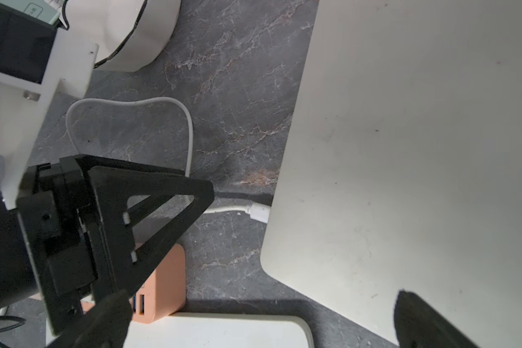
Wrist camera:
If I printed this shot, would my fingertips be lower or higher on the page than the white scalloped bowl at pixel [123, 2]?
lower
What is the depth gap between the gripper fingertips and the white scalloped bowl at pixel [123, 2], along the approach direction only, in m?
0.277 m
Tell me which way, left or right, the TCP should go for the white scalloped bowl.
left
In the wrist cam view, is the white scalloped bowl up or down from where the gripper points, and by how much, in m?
0.084 m up
